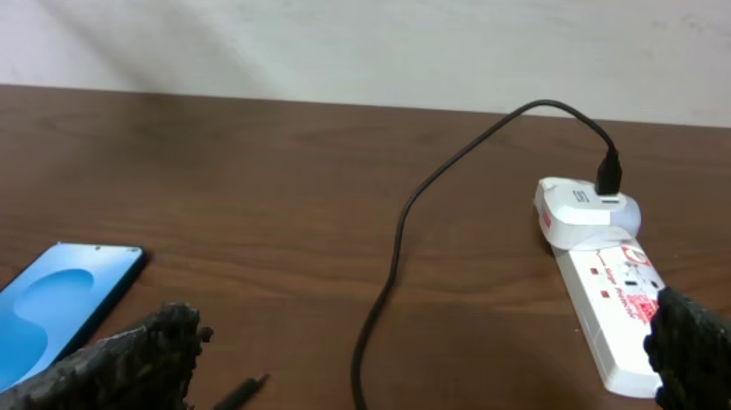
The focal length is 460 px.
Which direction, right or left as seen in the image, should the white adapter be nudged to get it closer to the phone?
[A] left
[B] right
A

Suppose the phone stays put and the white adapter is blown toward it. Would the white adapter drift to the right in the photo?
[A] yes
[B] no
B

